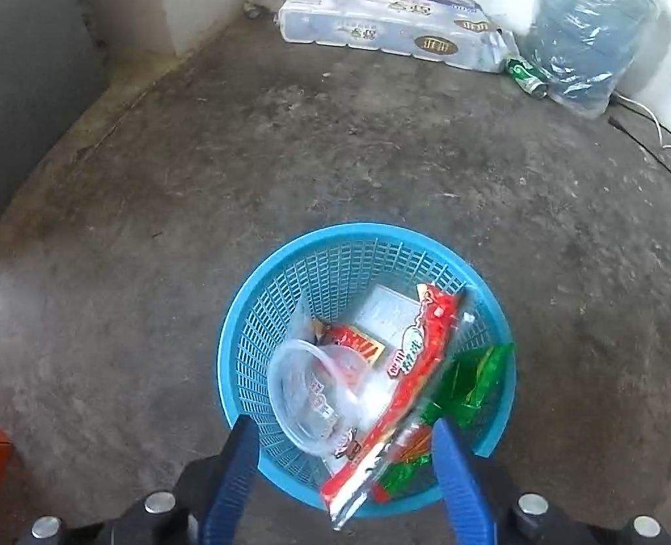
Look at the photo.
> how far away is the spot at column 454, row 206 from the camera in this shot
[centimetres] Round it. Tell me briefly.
The spot at column 454, row 206 sits 64cm from the camera.
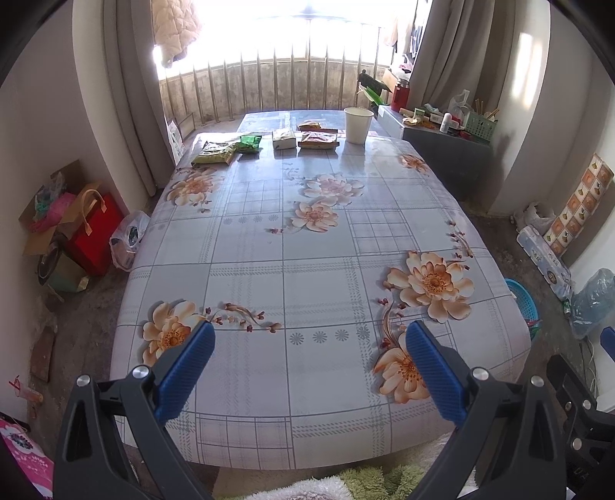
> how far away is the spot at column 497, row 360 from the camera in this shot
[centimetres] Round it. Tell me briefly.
The spot at column 497, row 360 sits 21cm from the camera.
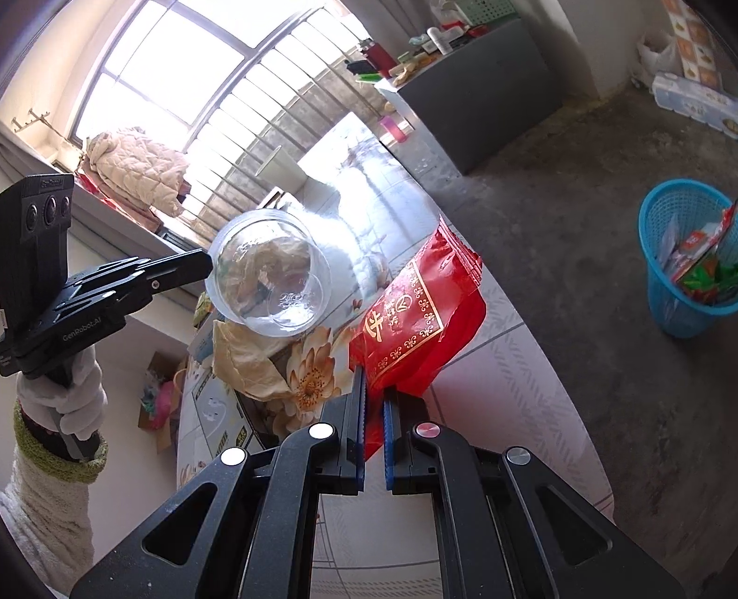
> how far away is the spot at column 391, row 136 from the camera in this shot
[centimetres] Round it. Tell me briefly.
The spot at column 391, row 136 sits 155cm from the camera.
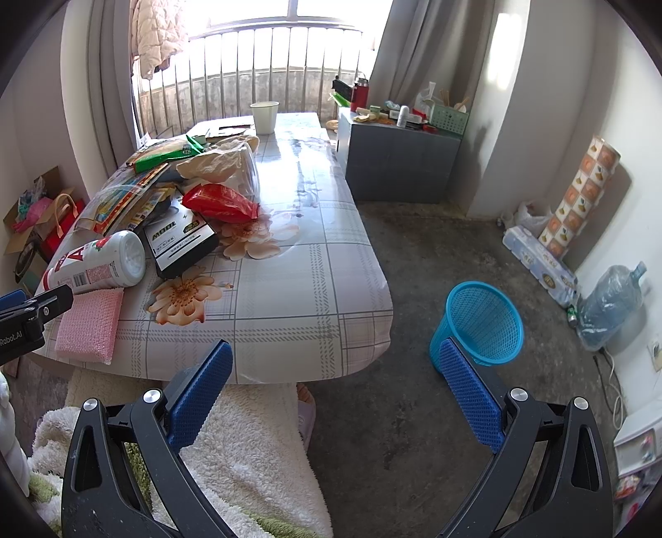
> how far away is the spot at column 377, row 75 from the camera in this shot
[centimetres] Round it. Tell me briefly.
The spot at column 377, row 75 sits 101cm from the camera.
